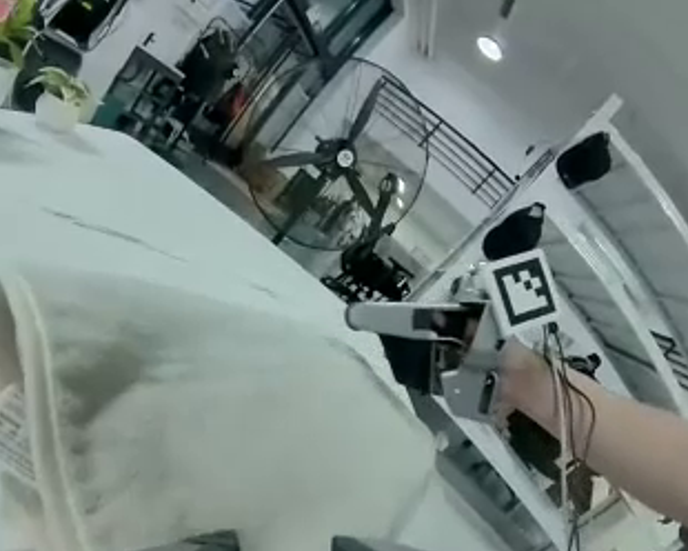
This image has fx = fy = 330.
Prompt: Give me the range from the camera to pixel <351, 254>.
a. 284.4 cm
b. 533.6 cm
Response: a

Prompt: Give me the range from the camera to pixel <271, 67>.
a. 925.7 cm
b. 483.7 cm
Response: b

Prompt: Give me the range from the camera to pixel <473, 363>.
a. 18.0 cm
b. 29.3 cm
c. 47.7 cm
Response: b

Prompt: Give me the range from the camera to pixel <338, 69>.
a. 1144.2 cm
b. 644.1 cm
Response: b

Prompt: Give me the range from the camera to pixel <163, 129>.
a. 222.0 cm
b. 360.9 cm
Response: b

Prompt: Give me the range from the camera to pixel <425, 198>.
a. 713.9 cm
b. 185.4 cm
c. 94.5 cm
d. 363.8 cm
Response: a

